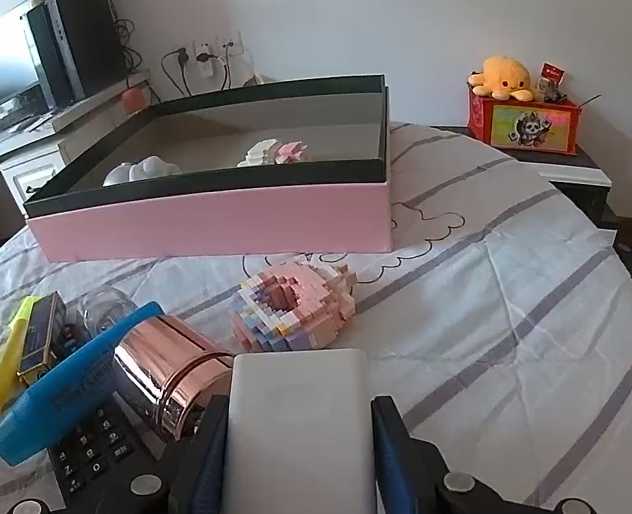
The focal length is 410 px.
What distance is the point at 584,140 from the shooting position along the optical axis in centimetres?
120.9

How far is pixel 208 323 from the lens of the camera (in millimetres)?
213

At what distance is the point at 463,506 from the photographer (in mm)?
63

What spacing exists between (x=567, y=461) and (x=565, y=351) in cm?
5.7

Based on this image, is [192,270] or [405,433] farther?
[192,270]

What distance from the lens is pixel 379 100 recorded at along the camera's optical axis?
0.407 meters

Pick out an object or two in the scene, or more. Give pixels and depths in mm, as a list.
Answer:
- white charger plug (297, 435): 96 mm
- blue highlighter (74, 388): 144 mm
- pink block toy (294, 307): 191 mm
- striped tablecloth (493, 315): 188 mm
- pink box (208, 228): 253 mm
- rose-gold cylinder (168, 374): 137 mm

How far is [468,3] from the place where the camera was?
1039 millimetres

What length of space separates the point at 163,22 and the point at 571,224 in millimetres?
1419

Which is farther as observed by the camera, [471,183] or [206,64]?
[206,64]

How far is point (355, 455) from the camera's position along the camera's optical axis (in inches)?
3.56

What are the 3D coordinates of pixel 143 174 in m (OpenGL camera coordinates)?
(-0.124, 0.063, -0.277)

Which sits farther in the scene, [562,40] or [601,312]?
[562,40]

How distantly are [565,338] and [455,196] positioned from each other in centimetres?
14.1

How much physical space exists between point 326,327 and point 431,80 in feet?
4.122

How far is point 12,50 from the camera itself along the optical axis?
1095mm

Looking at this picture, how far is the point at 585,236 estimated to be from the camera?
9.11 inches

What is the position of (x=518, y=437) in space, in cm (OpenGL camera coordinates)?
(8.0, -6.8, -13.4)
